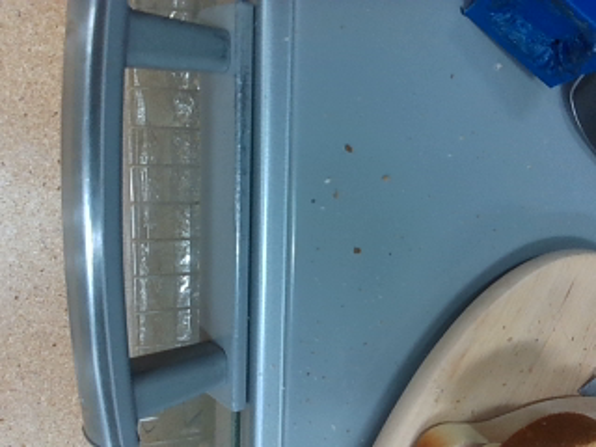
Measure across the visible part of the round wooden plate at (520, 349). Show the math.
True size ≈ 4.2 cm
Edges: (471, 306), (504, 413)
Size in the image = sqrt((504 - 471)^2 + (413 - 306)^2) = 112 px
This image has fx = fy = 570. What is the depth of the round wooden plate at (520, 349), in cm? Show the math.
Depth = focal length * true size / size in the image = 570 * 4.2 / 112 = 21.4 cm
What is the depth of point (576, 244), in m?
0.228
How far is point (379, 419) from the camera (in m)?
0.206
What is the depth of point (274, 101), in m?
0.174
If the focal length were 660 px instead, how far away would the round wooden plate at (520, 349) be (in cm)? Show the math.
Depth = focal length * true size / size in the image = 660 * 4.2 / 112 = 24.8 cm
